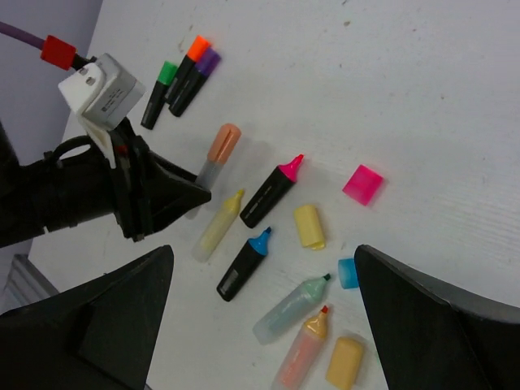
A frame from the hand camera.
> Using screen coordinates where y increases downward, is the dy needed to move a cursor from the orange cap located at (228, 136) to the purple cap located at (210, 58) positive or negative?
negative
> Does a band rising from the image's bottom edge touch the purple cap located at (210, 58) before it touches the blue cap located at (347, 274)?
no
> For the quickest grab of the blue cap located at (347, 274), should the gripper parked at the right or left edge of the picture be used?
right
> If the blue cap located at (347, 274) drifted to the right in the image, would it gain clearance from the purple cap located at (210, 58)?
yes
> Suppose you tipped the photo onto its side so its top edge faced right. Which of the orange cap located at (228, 136) or the blue cap located at (347, 274) would sit nearer the left edge?
the blue cap
> Is it correct to say that the blue cap located at (347, 274) sits farther from the camera than the purple cap located at (210, 58)?
no
